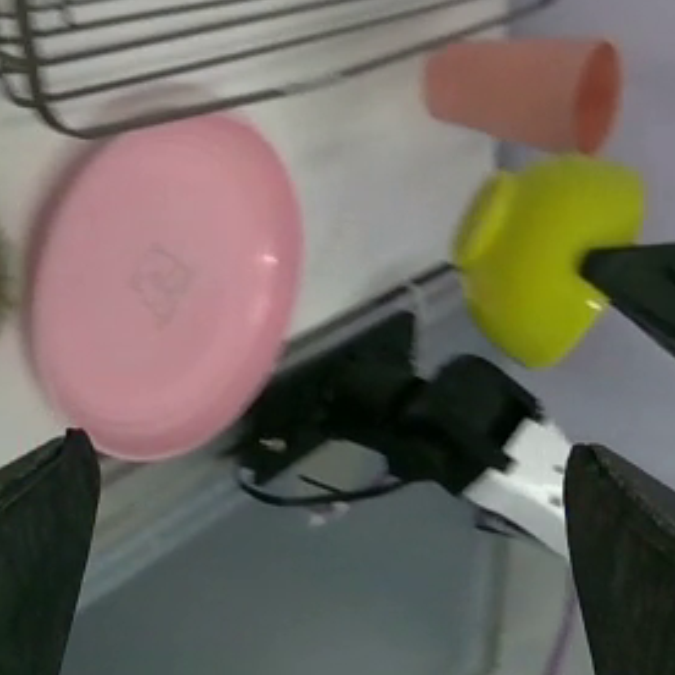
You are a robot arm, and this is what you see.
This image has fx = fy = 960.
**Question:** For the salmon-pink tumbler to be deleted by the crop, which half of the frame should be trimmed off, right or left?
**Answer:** Right.

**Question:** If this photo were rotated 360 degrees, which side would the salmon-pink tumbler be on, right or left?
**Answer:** Right.

